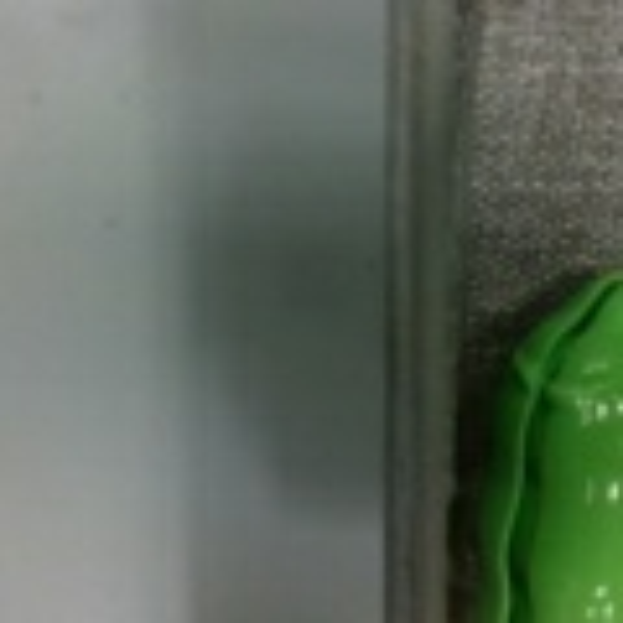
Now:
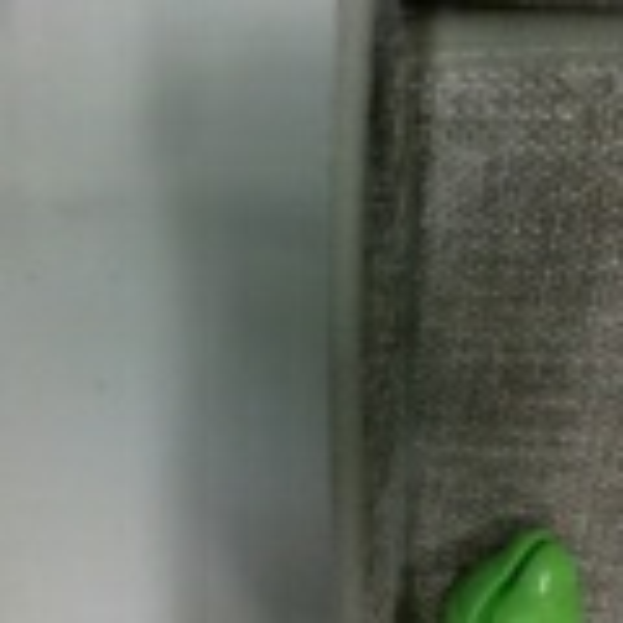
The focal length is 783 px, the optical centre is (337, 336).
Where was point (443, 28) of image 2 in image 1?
out of view
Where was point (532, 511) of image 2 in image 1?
[604, 259]
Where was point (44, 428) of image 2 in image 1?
[52, 273]
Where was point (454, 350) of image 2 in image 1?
[521, 62]
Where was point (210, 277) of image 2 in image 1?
[228, 98]
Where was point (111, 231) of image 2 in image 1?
[121, 44]
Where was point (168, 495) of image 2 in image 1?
[186, 350]
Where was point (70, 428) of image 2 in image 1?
[80, 273]
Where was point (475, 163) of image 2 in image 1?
out of view
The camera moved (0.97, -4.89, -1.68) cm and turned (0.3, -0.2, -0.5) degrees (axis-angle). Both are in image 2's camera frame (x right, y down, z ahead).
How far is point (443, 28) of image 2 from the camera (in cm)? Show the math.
Match in image 1: out of view, so can't triangulate
Depth by eye ≈ 13.5 cm
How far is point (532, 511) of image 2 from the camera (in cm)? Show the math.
Match in image 1: (604, 259)
Lens distortion: small
Corrected for the turn = (604, 259) rotated by (-0.3, 0.2, 0.5) degrees = (608, 265)
Parallax in y = 265 − 511 = -246 px
Pixels from centre = 265 − 336 = -71 px
Depth = (focal length × move down − pixels from centre × move ahead) ÷ parallax = (783 × (-4.89) − (-71) × (-1.68)) ÷ (-246) = (-3828.87 − 119.28) ÷ (-246) = -3948.15 ÷ (-246) = 16.0 cm
